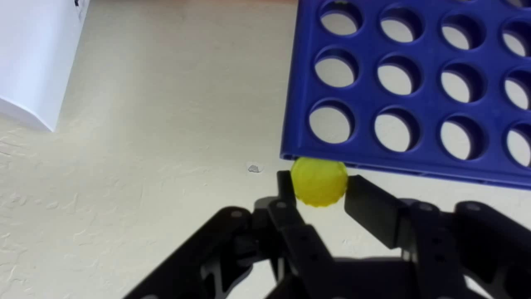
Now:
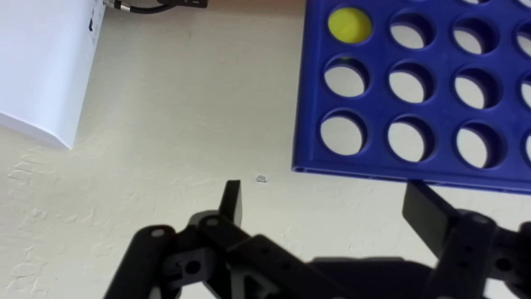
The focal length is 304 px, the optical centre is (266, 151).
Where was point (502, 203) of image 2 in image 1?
[496, 200]
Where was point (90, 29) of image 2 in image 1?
[76, 4]
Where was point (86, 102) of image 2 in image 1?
[72, 83]
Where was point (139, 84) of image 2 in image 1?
[128, 66]
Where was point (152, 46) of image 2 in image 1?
[142, 27]
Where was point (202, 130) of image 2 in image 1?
[193, 116]
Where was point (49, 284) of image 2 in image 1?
[27, 272]
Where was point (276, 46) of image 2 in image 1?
[273, 33]
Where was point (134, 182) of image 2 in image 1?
[120, 168]
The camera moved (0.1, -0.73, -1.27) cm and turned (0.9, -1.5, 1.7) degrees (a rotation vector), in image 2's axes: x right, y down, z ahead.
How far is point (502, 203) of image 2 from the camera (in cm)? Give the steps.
Same point in image 1: (496, 200)
Lens distortion: small
Corrected for the turn = (496, 200) rotated by (-0.9, 1.5, -1.7) degrees = (511, 199)
Disparity in x = 511 - 502 = 9 px, too small to triangulate
Depth by eye: about 37.4 cm
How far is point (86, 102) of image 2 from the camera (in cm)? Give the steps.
Same point in image 1: (72, 83)
Lens distortion: small
Corrected for the turn = (72, 83) rotated by (-0.9, 1.5, -1.7) degrees = (82, 95)
Disparity in y = 95 - 102 = -7 px, too small to triangulate
Depth by eye: about 40.1 cm
